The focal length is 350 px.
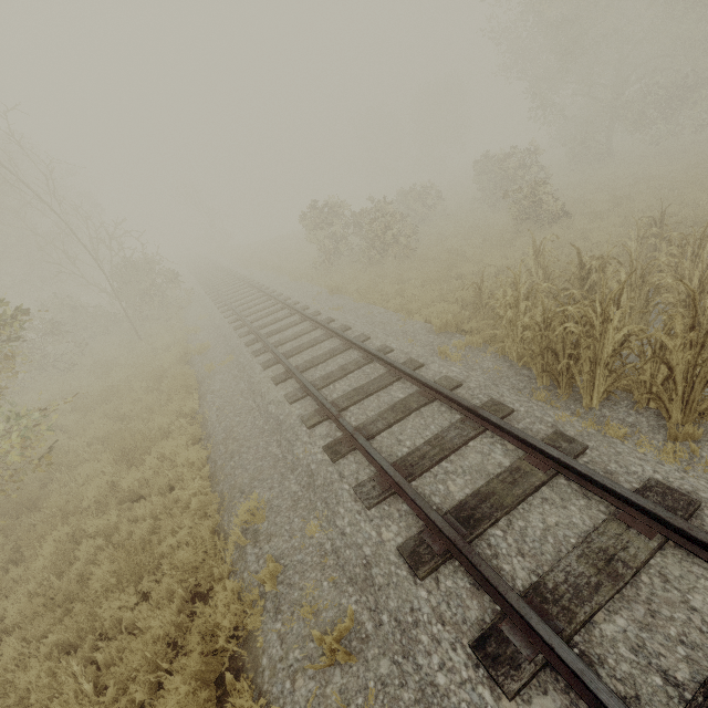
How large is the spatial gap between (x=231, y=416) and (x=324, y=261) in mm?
12222

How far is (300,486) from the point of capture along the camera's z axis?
5.14 meters

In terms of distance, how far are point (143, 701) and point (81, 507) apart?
3967mm

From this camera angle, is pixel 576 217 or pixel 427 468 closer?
pixel 427 468

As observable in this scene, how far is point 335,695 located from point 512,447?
3137mm

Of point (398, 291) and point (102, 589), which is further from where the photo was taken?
point (398, 291)

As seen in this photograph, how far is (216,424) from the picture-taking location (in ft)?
24.3

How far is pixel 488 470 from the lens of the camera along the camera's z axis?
4.30m

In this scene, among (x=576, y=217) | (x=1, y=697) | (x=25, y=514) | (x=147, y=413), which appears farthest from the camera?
(x=576, y=217)

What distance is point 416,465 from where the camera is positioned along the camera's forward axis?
461 cm

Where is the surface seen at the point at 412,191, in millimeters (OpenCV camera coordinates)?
(3432, -9578, 20922)

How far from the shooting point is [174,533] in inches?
205

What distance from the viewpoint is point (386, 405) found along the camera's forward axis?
6020mm

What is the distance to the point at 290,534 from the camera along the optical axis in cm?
446

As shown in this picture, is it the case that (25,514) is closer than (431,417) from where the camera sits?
No

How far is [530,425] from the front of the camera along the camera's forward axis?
15.6 ft

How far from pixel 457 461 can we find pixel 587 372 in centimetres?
209

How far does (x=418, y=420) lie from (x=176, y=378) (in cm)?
700

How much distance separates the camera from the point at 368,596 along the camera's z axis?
3.52m

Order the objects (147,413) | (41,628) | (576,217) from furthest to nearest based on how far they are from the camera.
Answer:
(576,217) → (147,413) → (41,628)

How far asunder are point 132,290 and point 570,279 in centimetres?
1865

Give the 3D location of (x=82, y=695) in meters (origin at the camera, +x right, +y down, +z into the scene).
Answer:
(-2.95, 3.71, 3.85)

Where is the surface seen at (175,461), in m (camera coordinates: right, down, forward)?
(-3.54, 2.14, 7.02)
